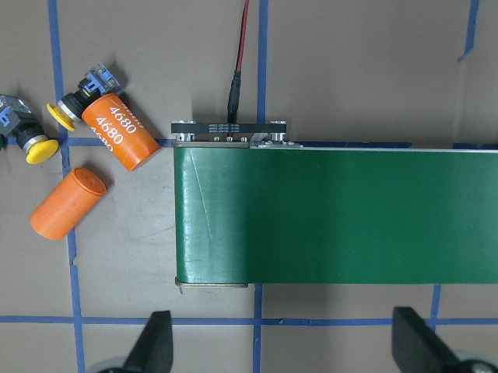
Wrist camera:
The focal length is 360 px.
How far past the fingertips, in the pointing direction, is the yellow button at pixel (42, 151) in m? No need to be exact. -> approx. 0.25 metres
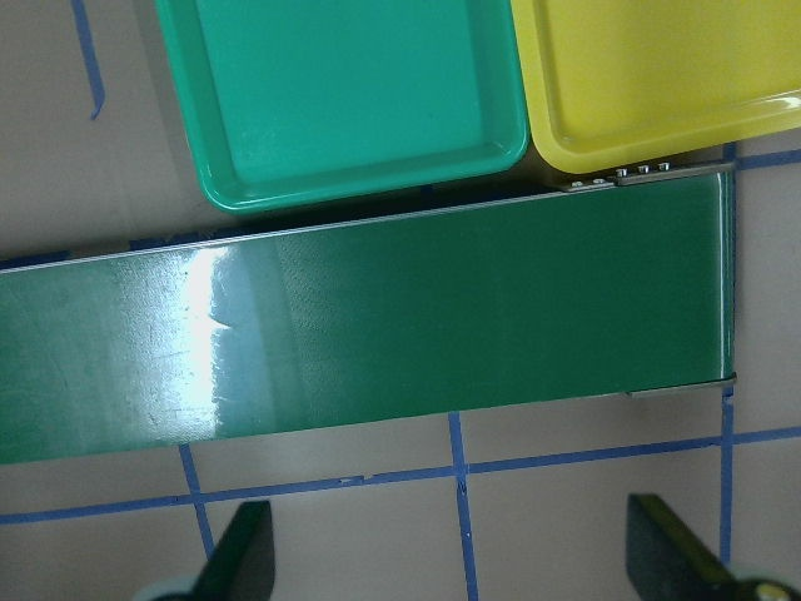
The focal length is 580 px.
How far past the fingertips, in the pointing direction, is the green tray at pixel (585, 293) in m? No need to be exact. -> approx. 0.26 metres
